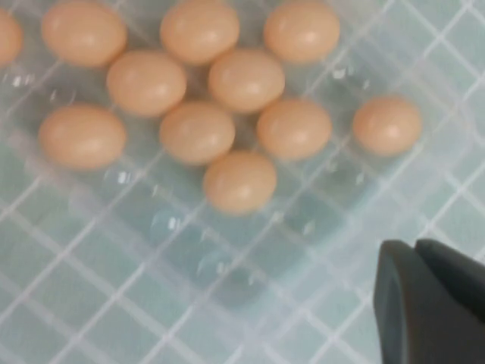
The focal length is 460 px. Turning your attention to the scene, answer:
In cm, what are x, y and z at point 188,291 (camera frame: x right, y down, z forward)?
(-3.5, 7.5, 33.0)

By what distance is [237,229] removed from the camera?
1.098 ft

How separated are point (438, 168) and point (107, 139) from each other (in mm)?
250

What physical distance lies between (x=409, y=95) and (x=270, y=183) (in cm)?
13.8

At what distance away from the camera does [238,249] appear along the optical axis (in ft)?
1.098

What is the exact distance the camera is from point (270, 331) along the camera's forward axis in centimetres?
33.7

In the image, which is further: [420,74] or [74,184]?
[420,74]

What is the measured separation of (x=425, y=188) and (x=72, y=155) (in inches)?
10.23

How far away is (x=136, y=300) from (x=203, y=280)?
4.9 cm

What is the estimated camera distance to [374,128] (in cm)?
31.8

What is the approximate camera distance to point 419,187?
1.174 ft

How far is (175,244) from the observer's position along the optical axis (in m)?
0.329

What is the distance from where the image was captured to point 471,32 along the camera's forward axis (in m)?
0.367

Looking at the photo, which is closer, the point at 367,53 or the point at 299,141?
the point at 299,141

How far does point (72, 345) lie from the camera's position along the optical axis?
1.046 feet

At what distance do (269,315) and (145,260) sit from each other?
9.9 cm

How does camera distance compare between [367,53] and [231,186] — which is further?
[367,53]

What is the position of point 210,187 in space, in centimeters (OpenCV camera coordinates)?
(-1.7, 0.0, 30.1)

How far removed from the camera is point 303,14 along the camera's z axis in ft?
1.019

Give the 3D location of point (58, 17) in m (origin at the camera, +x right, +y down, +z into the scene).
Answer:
(-0.111, -0.106, 0.289)

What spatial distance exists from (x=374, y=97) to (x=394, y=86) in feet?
0.066
